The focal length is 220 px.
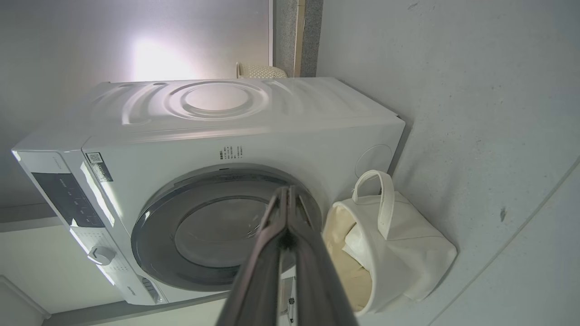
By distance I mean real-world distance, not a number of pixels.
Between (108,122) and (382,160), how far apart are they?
2.112 ft

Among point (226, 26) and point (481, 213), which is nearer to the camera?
point (481, 213)

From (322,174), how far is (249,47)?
103.4cm

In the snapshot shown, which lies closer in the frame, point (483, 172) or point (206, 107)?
point (483, 172)

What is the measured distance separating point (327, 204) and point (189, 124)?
1.333 feet

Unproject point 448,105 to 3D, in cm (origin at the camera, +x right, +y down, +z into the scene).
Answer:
(30.9, -11.1, 41.9)

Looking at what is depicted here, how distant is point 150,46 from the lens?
1.105 m

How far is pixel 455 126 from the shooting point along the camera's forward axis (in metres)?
0.411

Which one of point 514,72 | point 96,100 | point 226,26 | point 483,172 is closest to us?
point 514,72

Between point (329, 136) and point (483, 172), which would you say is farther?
point (329, 136)

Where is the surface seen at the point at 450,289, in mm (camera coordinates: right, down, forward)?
(343, 266, 455)

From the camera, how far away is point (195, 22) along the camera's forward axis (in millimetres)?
1132

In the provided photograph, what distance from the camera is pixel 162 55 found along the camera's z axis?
1146 mm

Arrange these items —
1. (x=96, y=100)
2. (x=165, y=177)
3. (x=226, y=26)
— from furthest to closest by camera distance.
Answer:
(x=226, y=26) > (x=96, y=100) > (x=165, y=177)

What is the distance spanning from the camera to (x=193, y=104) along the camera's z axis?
0.583 metres

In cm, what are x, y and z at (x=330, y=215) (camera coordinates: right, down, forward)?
(11.7, 14.3, 61.0)

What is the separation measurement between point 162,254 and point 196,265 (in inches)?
4.79

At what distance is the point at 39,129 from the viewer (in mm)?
428

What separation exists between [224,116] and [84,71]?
1050mm

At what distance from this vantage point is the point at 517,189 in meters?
0.322

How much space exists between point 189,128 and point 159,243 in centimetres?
28.5

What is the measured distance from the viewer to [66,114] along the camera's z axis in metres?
0.492

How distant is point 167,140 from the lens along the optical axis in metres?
0.428
